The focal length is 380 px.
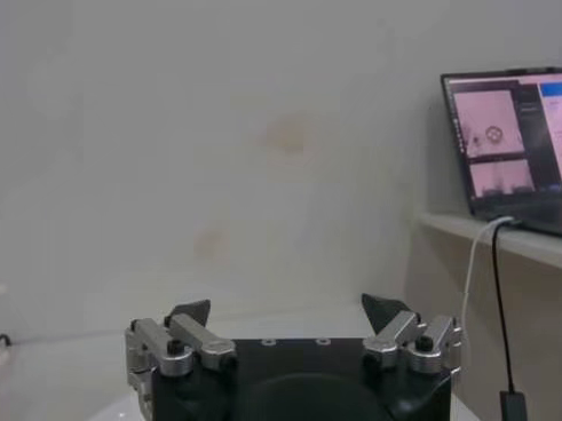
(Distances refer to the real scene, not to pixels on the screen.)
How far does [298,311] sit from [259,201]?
0.22 metres

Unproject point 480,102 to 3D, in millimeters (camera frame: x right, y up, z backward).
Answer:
(354, 192, -681)

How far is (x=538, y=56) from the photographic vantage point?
751 millimetres

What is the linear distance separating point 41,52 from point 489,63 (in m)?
0.80

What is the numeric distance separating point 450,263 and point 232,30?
1.958 ft

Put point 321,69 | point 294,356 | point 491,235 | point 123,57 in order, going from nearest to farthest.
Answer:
point 294,356
point 491,235
point 123,57
point 321,69

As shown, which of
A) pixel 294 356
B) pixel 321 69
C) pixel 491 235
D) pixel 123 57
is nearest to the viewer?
pixel 294 356

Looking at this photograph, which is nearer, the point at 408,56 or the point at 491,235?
the point at 491,235

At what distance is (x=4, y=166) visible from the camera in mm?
603

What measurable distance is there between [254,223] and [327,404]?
56.4 cm

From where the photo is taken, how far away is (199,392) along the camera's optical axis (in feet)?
0.43

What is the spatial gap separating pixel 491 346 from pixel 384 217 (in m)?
0.34

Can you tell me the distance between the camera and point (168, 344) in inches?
5.78

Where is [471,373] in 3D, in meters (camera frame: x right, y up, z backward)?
(0.386, -0.332, -0.767)

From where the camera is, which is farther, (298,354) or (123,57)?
(123,57)

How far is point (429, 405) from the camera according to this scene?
13.2 centimetres

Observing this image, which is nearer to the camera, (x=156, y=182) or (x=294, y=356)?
(x=294, y=356)

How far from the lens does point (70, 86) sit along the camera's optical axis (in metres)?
0.61

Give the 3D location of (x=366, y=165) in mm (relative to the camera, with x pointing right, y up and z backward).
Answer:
(159, 84, -709)

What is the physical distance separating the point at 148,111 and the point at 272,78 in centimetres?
22.2

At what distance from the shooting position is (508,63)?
0.74 m

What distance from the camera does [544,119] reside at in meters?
0.69

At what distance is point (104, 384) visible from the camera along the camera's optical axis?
0.50 meters
